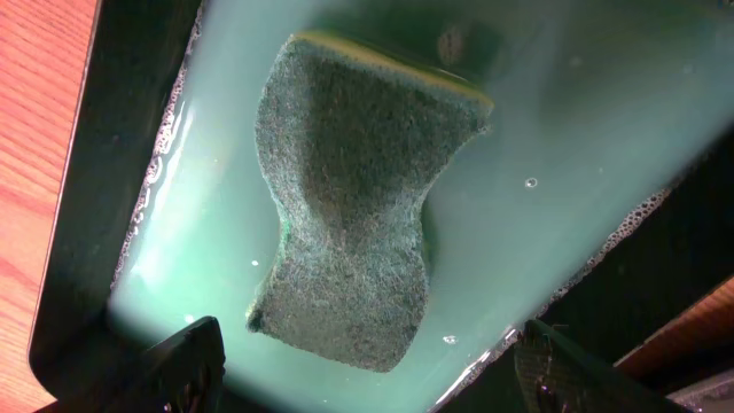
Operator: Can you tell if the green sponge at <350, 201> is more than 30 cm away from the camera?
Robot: No
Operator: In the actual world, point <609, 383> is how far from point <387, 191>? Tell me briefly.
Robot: Somewhere around 8.5 cm.
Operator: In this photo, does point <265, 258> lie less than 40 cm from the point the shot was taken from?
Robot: Yes
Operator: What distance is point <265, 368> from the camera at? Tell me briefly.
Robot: Somewhere near 20.0 cm.
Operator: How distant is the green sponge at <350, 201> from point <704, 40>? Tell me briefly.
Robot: That's roughly 12.3 cm.
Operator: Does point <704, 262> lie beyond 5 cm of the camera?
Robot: Yes
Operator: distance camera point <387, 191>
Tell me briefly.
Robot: The camera is 13.2 cm from point <387, 191>.
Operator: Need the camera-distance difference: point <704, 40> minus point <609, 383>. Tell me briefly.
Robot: Estimated 5.2 cm.
